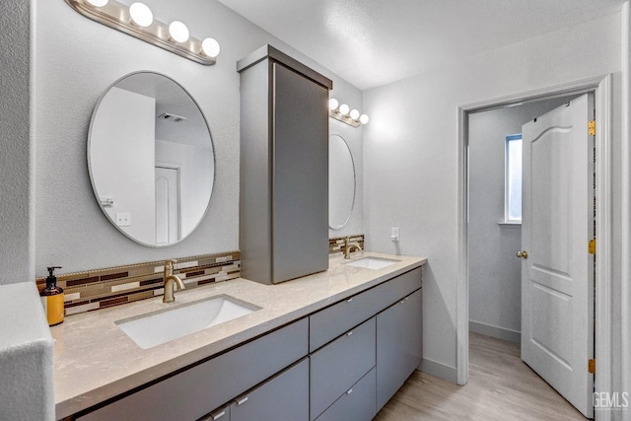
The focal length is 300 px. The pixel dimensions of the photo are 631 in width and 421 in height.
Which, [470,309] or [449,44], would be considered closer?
[449,44]

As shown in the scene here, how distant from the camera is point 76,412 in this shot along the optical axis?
2.26 ft

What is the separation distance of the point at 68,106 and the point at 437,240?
242cm

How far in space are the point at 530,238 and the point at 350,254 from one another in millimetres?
1484

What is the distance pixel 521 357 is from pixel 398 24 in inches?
112

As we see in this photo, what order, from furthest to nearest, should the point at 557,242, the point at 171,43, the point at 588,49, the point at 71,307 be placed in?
the point at 557,242
the point at 588,49
the point at 171,43
the point at 71,307

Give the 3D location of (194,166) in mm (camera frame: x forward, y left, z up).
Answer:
(1578, 637, 234)

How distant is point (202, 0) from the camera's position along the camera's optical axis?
160cm

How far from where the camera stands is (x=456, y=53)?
7.32ft

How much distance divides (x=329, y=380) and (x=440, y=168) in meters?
1.79

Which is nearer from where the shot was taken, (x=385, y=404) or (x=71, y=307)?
(x=71, y=307)

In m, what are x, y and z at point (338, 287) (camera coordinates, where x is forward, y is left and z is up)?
(1.58, -0.12, -0.41)

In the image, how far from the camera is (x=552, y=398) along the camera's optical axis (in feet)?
6.85

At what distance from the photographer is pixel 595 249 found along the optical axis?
187cm

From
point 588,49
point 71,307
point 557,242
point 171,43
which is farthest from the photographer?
point 557,242

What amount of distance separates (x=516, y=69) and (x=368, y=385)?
231 cm

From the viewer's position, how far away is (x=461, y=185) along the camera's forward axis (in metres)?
2.32

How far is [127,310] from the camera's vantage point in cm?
125

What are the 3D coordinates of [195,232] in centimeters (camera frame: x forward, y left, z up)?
(159, 64, -12)

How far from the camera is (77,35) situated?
121cm

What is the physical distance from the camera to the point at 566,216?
2.12 m

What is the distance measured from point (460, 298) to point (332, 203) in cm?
125

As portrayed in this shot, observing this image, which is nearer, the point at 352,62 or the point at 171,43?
the point at 171,43
